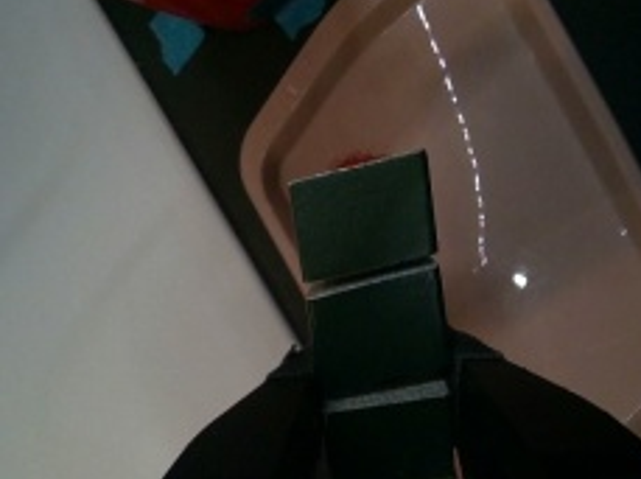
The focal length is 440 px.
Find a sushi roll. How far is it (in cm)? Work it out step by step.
Pixel: (379, 309)
Opposite edges: (315, 370), (448, 353)
Apparent size = √((448 − 315)² + (370 − 353)²) = 134 px
Actual size ≈ 3.3 cm
Depth = focal length × actual size / apparent size = 440 × 3.3 / 134 = 10.8 cm
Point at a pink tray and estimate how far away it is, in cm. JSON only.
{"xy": [558, 169], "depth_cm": 22.0}
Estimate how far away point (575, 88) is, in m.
0.21
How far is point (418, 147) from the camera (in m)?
0.23
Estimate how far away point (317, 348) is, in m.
0.11
